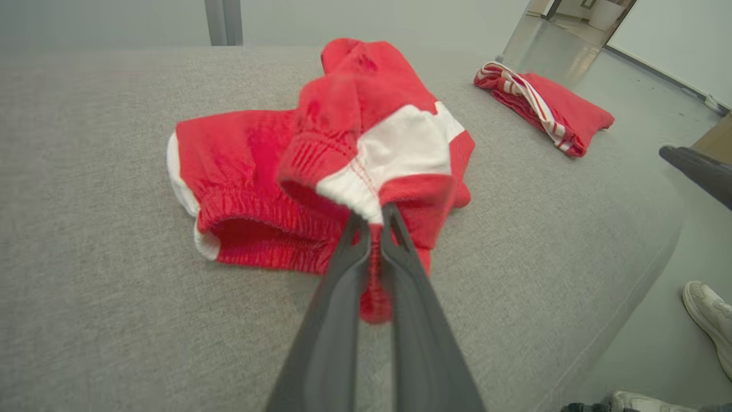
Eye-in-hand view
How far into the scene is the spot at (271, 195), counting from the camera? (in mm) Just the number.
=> 152
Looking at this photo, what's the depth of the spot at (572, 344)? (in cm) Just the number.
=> 18.6
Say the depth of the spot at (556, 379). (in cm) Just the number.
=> 16.6
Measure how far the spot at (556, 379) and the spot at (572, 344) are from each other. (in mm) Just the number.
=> 33
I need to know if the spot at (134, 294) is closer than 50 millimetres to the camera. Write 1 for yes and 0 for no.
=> 0
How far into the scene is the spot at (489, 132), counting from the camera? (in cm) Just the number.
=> 32.5
